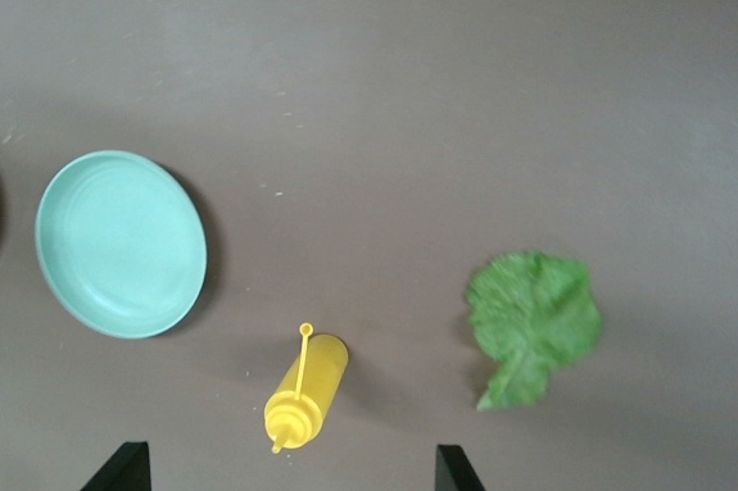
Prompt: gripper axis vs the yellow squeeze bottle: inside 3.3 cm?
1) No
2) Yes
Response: 1) No

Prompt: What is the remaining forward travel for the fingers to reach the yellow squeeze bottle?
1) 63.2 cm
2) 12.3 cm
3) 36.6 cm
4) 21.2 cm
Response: 4) 21.2 cm

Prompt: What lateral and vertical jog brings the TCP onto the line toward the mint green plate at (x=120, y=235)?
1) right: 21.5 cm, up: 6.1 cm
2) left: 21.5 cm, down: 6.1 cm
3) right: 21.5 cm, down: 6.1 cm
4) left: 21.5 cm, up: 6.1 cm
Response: 4) left: 21.5 cm, up: 6.1 cm

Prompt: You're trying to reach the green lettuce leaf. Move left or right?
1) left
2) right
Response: 2) right

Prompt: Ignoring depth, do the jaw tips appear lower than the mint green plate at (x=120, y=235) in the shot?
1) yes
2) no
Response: 1) yes

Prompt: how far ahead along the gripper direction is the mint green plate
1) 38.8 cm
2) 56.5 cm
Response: 1) 38.8 cm

